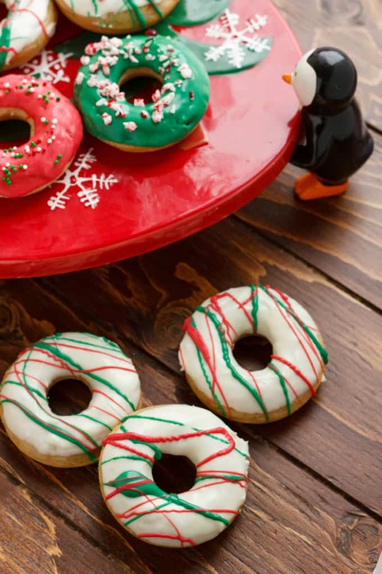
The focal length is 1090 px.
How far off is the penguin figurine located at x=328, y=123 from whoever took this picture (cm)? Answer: 65.1 centimeters
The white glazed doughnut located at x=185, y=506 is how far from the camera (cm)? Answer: 58.8 centimeters
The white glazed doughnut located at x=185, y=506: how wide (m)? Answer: 0.080 meters
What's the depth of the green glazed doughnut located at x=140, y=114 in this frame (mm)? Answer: 630 millimeters
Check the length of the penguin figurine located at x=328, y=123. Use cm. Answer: 8.8 centimeters
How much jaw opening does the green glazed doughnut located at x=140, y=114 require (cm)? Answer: 7.8 centimeters
